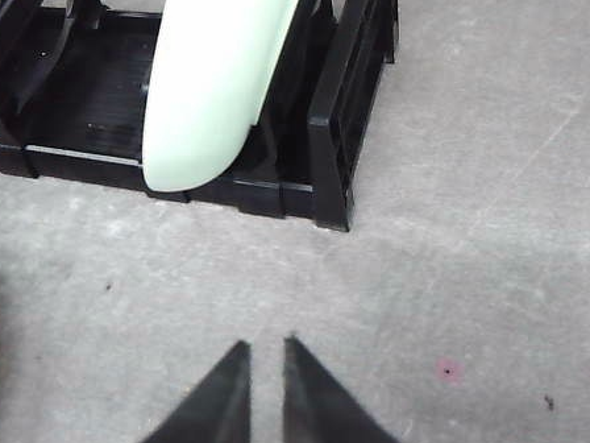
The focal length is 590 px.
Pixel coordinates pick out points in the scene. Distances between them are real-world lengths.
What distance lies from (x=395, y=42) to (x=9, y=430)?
266 millimetres

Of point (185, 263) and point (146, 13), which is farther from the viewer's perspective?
point (146, 13)

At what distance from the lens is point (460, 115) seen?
298mm

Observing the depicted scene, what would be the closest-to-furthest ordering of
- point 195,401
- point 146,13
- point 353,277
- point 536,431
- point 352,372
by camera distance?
point 195,401, point 536,431, point 352,372, point 353,277, point 146,13

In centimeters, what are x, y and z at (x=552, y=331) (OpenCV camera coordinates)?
(10.0, 4.3, 23.9)

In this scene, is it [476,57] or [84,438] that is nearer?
[84,438]

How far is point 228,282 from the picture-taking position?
0.892 feet

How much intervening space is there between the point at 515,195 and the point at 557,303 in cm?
5.2

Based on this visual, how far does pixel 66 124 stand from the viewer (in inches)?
12.97

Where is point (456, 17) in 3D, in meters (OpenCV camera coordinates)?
(0.088, -0.111, 0.330)

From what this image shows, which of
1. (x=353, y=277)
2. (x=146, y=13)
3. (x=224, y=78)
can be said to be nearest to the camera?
(x=224, y=78)

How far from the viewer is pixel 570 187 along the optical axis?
268mm

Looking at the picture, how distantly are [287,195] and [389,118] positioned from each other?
72 millimetres

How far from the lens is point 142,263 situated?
285 mm

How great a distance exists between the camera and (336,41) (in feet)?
0.759

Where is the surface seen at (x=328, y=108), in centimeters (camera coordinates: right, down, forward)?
(1.2, -4.0, 21.4)

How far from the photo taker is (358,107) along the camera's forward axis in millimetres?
272

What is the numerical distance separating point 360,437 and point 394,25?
263 millimetres

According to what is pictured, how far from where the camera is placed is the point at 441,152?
289mm

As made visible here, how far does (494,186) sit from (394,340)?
0.282 ft

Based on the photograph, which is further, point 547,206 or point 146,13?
point 146,13

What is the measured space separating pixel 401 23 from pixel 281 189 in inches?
5.27

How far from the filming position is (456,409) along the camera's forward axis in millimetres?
230
